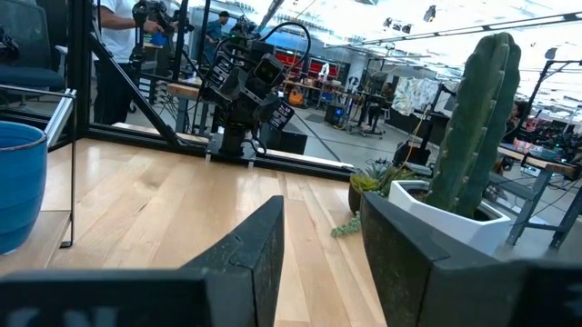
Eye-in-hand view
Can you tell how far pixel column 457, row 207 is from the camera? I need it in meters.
~0.367 m
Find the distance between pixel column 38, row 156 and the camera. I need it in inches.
~10.3 in
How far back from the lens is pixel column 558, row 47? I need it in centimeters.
~413.2 cm
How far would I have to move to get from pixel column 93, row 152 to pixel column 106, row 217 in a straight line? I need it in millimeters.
~292 mm
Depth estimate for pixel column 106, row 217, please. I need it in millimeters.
~419 mm
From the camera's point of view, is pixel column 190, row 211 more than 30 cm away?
yes
